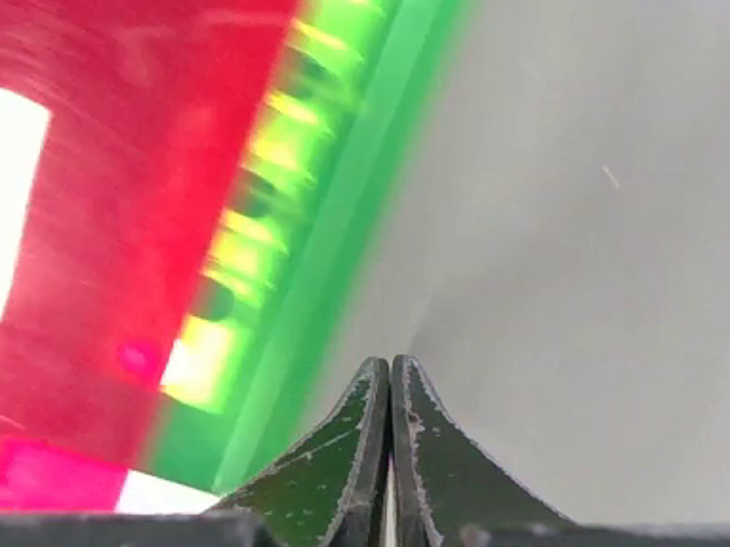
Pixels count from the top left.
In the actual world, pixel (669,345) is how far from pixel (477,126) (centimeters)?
About 6.7 centimeters.
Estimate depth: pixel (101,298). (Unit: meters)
I'd estimate 0.151 meters.
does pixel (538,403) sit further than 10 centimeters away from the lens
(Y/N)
Y.
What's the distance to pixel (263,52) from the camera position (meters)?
It's about 0.143 meters away.
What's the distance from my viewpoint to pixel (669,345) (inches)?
Depth: 6.6 inches.
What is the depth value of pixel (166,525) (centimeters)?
I'd estimate 3.4 centimeters.
